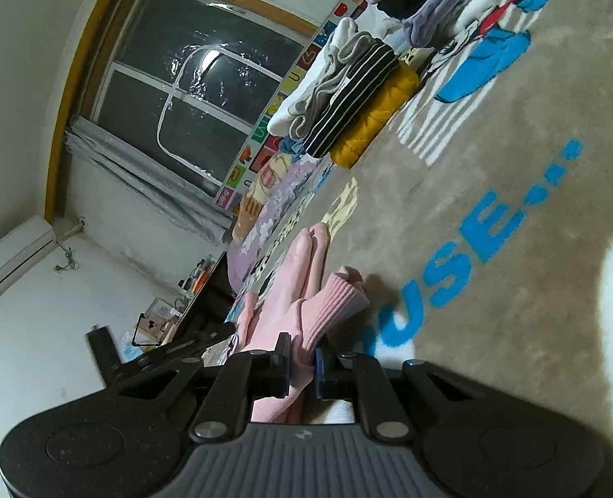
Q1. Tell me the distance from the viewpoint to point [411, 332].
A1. 11.5 centimeters

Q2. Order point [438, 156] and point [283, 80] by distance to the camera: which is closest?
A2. point [438, 156]

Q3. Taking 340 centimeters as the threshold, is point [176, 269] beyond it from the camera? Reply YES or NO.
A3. NO

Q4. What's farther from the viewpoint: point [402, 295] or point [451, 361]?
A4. point [402, 295]

